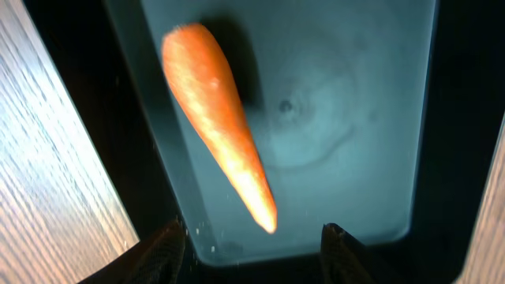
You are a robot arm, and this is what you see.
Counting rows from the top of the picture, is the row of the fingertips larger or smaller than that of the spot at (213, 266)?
The row number is smaller for the fingertips.

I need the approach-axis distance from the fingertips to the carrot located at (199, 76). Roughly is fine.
About 5 cm.

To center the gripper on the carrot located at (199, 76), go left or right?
Left for the carrot located at (199, 76).

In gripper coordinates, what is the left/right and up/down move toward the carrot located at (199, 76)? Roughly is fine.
The gripper should go 2 cm left and 5 cm up.

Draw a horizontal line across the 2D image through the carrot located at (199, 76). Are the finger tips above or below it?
In the 2D image, the finger tips are below the carrot located at (199, 76).

